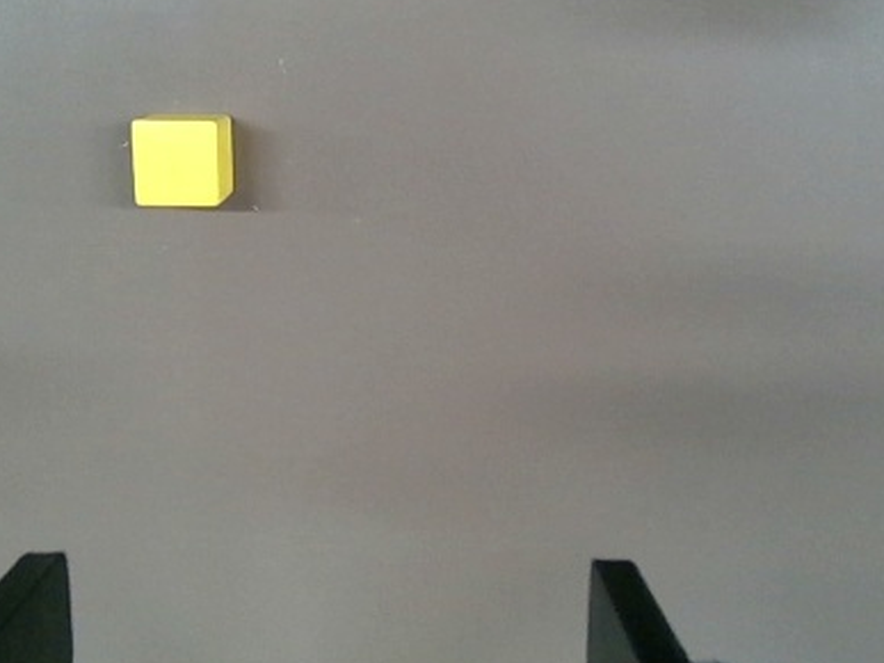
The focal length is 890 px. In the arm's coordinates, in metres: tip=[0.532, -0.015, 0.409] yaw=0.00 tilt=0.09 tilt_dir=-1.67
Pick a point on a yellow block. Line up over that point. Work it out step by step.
Yellow block: at (179, 152)
Spot straight below the gripper: (378, 221)
Offset right in the picture ≈ -0.112 m
Offset up in the picture ≈ 0.051 m
Picture right, in the arm's axes = (cos(yaw), sin(yaw)) = (cos(0.00), sin(0.00)) = (1.000, 0.000)
Picture up, in the arm's axes = (-sin(yaw), cos(yaw)) = (0.000, 1.000)
Move = offset right × picture right + offset up × picture up = -0.112 × (1.000, 0.000) + 0.051 × (0.000, 1.000) = (-0.112, 0.051) m
Target = tip + move = (0.532, -0.015) + (-0.112, 0.051) = (0.420, 0.036) m
Length of the move = √((-0.112)² + 0.051²) = 0.123 m
Lined up before moving (within 0.02 m)? 0.123 ≥ 0.02, so no
